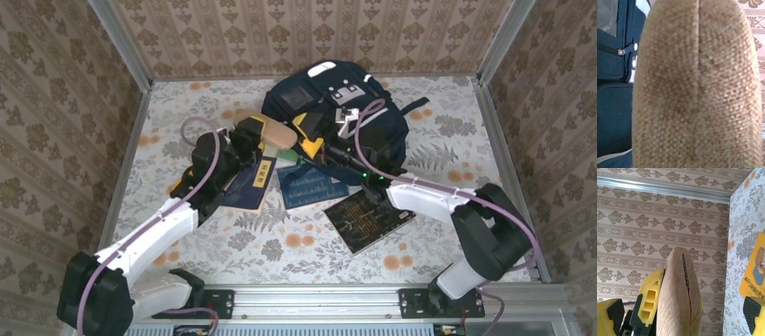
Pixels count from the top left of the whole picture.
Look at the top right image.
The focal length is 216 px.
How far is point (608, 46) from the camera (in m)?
0.33
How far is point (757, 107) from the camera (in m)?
0.06
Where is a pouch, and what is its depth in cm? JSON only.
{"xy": [697, 115], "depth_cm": 5.2}
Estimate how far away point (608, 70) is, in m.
0.33
